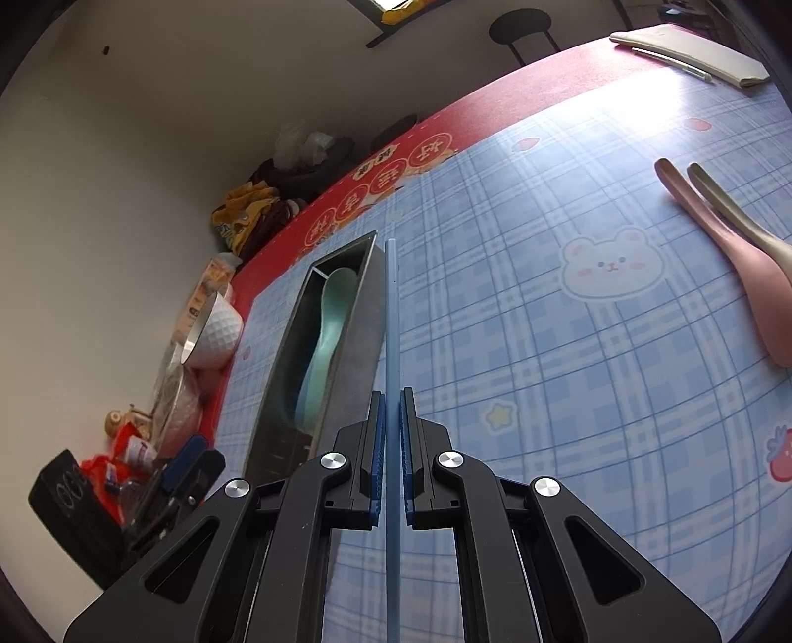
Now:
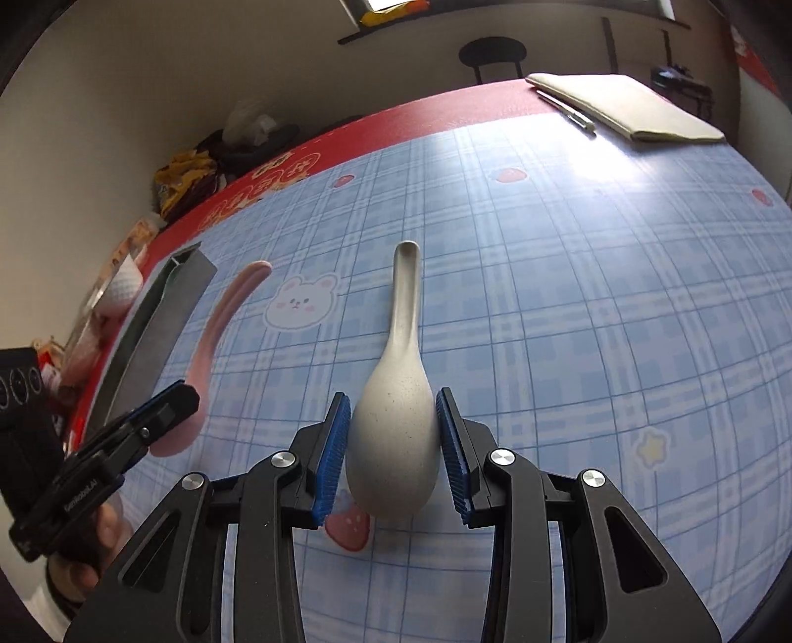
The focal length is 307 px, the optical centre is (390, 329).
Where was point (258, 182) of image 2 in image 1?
[372, 178]
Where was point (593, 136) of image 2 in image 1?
[713, 86]
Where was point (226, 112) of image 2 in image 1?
[268, 141]
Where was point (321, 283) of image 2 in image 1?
[626, 238]
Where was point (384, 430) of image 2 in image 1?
out of view
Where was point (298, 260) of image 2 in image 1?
[559, 222]
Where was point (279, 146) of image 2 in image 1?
[342, 159]
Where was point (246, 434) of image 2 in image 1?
[646, 441]
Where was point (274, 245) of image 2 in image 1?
[493, 216]
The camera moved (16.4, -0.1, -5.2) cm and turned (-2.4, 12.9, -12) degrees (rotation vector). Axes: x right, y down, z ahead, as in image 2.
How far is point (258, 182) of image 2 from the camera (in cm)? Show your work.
Match in image 1: (372, 178)
Lens distortion: too large to triangulate
Estimated depth ≈ 46.2 cm
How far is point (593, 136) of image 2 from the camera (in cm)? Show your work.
Match in image 1: (713, 86)
Lens distortion: too large to triangulate
Estimated depth ≈ 19.8 cm
